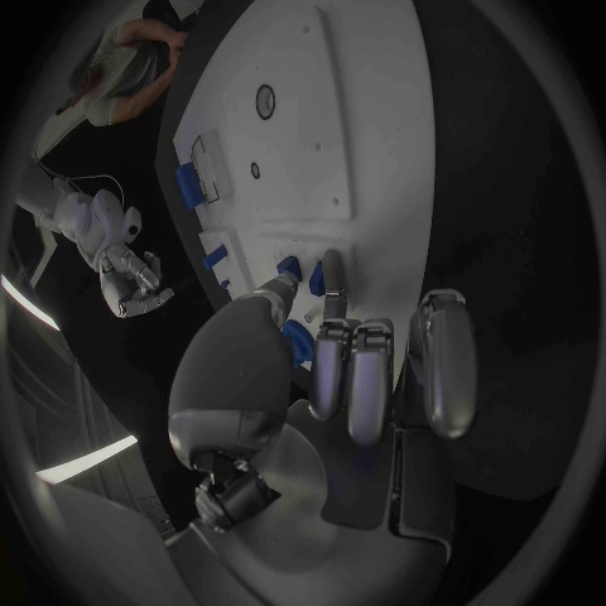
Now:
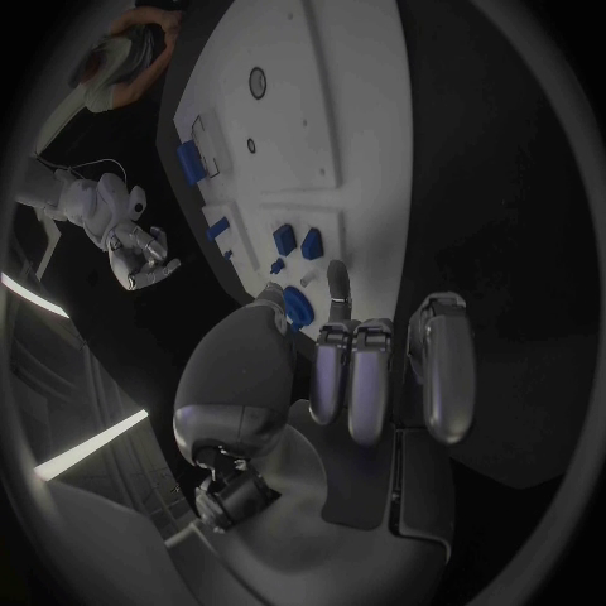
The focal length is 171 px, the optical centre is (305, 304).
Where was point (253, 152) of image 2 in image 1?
[256, 177]
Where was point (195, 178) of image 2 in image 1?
[193, 202]
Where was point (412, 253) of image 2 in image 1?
[428, 286]
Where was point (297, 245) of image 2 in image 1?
[302, 279]
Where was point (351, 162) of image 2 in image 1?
[367, 191]
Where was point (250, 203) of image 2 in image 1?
[251, 232]
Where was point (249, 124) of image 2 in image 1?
[254, 146]
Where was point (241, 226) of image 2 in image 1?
[240, 256]
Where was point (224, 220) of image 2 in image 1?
[222, 248]
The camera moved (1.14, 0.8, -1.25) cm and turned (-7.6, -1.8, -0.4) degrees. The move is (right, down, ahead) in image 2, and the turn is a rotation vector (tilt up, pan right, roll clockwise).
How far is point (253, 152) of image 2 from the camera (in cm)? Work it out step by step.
In image 1: (256, 177)
Lens distortion: too large to triangulate
Depth by eye ≈ 13.7 cm
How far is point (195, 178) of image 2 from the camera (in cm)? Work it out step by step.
In image 1: (193, 202)
Lens distortion: too large to triangulate
Depth by eye ≈ 22.0 cm
